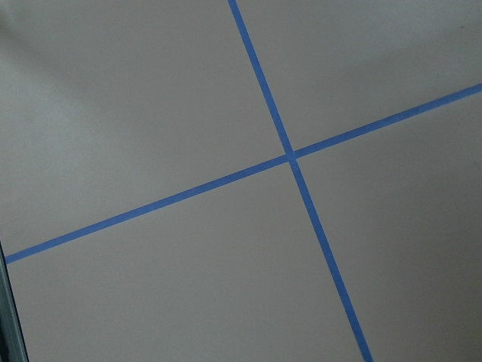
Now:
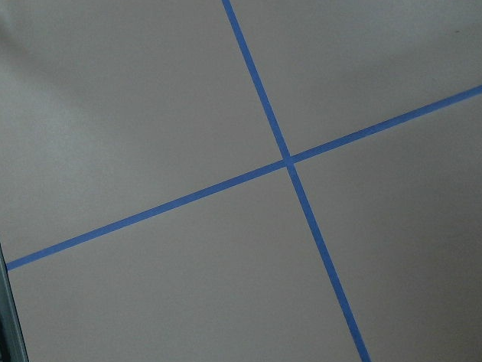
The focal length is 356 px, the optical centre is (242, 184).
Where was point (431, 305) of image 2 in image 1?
[433, 302]
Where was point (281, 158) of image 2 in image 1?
[283, 152]
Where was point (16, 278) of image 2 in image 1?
[15, 271]
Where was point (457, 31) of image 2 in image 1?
[462, 27]
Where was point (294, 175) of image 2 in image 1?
[296, 170]
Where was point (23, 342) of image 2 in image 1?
[22, 336]
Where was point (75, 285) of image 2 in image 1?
[75, 279]
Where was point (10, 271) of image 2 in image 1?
[9, 264]
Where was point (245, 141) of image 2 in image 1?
[248, 135]
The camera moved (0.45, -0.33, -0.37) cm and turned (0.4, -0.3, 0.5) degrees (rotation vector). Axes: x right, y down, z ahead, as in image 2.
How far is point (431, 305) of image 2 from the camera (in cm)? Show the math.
Same point in image 1: (433, 302)
Lens distortion: small
Without the rotation = (433, 302) rotated by (-0.4, 0.3, -0.5) degrees = (437, 303)
Shift in x = 437 - 431 = 6 px, too small to triangulate
Depth ≈ 40.7 cm
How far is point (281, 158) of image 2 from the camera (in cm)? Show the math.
Same point in image 1: (283, 152)
Lens distortion: small
Without the rotation = (283, 152) rotated by (-0.4, 0.3, -0.5) degrees = (285, 154)
Shift in x = 285 - 281 = 4 px, too small to triangulate
Depth ≈ 44.8 cm
